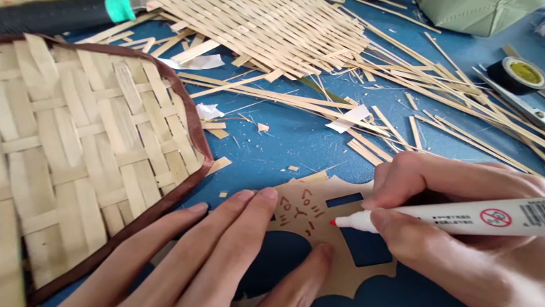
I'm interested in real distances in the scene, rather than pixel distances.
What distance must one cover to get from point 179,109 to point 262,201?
9.7 cm

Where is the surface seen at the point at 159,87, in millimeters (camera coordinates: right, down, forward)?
(-79, -62, 150)

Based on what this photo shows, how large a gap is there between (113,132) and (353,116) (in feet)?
0.597

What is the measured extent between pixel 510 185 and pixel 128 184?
7.52 inches

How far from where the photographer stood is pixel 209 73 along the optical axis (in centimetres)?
18.5

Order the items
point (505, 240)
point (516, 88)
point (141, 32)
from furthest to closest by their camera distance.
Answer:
point (516, 88) → point (141, 32) → point (505, 240)

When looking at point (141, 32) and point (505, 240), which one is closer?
point (505, 240)

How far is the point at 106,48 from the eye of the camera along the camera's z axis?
14.7 cm

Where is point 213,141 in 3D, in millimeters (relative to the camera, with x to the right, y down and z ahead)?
(-43, -12, 164)

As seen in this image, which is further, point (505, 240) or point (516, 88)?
point (516, 88)

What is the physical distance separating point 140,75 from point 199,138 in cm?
7.4

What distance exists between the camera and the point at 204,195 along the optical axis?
5.89 inches

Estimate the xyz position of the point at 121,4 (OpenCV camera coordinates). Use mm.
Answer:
(-125, -164, 170)

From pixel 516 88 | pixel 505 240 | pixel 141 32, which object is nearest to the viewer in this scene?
pixel 505 240

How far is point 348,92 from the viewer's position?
20.8 centimetres

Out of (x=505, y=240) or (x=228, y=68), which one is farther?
(x=228, y=68)

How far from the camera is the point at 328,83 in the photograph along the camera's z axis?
0.682 ft

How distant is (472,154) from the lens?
0.682 feet

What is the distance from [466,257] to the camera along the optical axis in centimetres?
8.9

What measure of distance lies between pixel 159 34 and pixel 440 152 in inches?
11.64

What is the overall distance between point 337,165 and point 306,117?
0.059 meters

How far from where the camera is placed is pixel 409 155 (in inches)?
4.28

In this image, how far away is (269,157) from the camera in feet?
0.550
